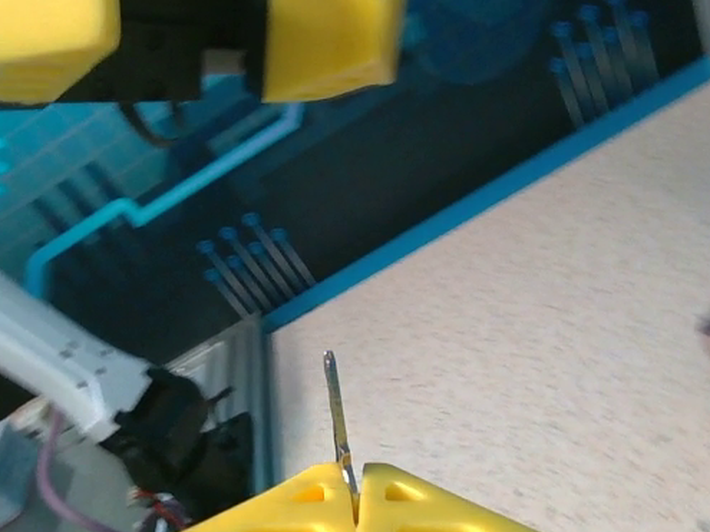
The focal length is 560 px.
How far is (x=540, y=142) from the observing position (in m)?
0.78

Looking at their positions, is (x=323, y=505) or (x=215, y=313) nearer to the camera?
(x=323, y=505)

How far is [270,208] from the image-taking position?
0.76m

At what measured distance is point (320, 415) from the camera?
57.1 centimetres

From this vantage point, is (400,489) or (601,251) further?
(601,251)

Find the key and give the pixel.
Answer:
(337, 418)

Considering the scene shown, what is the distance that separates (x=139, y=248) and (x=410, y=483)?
73.6cm

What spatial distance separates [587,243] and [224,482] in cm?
42.5

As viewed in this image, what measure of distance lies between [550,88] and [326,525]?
771 millimetres

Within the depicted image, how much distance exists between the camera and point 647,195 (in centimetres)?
58.3

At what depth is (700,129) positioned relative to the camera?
2.048ft

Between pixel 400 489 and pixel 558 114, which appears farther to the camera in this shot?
pixel 558 114

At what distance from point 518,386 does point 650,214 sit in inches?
9.15

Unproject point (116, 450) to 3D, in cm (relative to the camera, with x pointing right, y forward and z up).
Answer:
(-19.6, 45.2, -15.2)

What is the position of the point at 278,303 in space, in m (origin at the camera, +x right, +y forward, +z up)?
(-0.112, 0.822, -0.055)

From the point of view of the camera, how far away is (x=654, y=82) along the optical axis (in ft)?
2.50

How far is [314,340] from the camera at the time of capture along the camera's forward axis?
0.69 metres

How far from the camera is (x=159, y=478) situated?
462 mm
